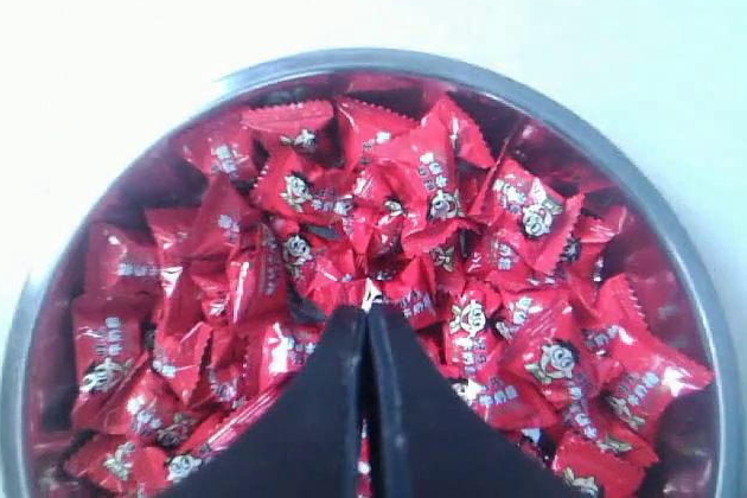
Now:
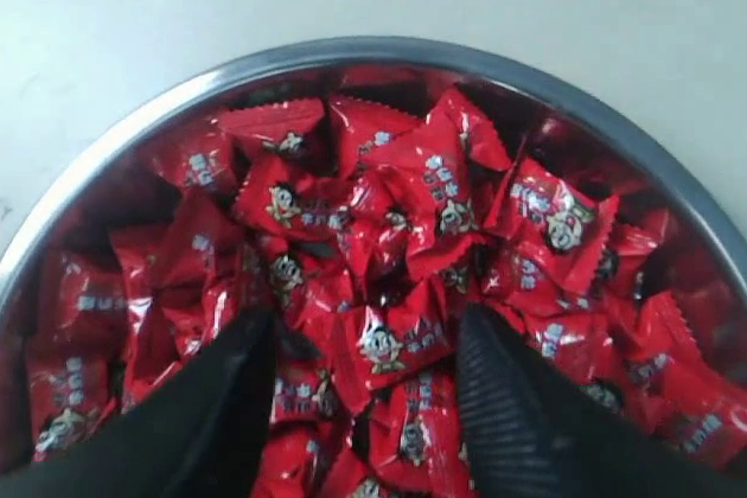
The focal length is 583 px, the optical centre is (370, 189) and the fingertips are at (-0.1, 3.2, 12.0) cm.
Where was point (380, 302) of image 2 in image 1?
[378, 276]
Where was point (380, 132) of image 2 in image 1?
[381, 131]
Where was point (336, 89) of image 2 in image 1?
[344, 93]
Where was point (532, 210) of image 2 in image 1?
[511, 202]
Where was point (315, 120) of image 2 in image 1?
[326, 119]
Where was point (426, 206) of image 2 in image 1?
[419, 195]
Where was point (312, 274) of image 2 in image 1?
[320, 251]
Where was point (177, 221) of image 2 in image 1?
[205, 202]
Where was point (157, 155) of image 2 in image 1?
[188, 145]
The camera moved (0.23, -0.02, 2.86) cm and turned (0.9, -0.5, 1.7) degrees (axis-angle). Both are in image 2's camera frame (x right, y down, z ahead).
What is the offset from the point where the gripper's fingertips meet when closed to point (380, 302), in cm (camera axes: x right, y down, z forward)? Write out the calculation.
Same point in image 1: (378, 276)
Lens distortion: small
Without the rotation = (378, 276) rotated by (-0.9, 0.5, -1.7) degrees = (386, 285)
Parallax in y = 285 - 302 = -17 px
Pixels from centre = 285 - 189 = 96 px
Depth = (focal length × move down - pixels from centre × move ahead) / parallax = (583 × (-0.02) - 96 × 2.86) / (-17) = (-11.66 - 274.56) / (-17) = -286.22 / (-17) = 16.8 cm
Right of the camera = (x - centre x) × depth / focal length = (380 - 370) × 16.8 / 583 = 0.3 cm
Down from the camera = (y - centre y) × depth / focal length = (302 - 189) × 16.8 / 583 = 3.3 cm
From the fingertips = (right, down, depth) - fingertips = (0.3, 3.3, 16.8) - (-0.1, 3.2, 12.0) = (0.4, 0.1, 4.8) cm
Is that point where the fingertips would close? no
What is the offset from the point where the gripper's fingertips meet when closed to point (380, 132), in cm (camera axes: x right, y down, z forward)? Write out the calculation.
Same point in image 1: (381, 131)
Lens distortion: small
Without the rotation = (381, 131) rotated by (-0.9, 0.5, -1.7) degrees = (384, 140)
Parallax in y = 140 - 132 = 8 px, too small to triangulate
Depth ≈ 18.1 cm
Right of the camera = (x - centre x) × depth / focal length = (380 - 370) × 18.1 / 583 = 0.3 cm
Down from the camera = (y - centre y) × depth / focal length = (132 - 189) × 18.1 / 583 = -1.8 cm
From the fingertips = (right, down, depth) - fingertips = (0.3, -1.8, 18.1) - (-0.1, 3.2, 12.0) = (0.4, -5.0, 6.1) cm
Is that point where the fingertips would close? no
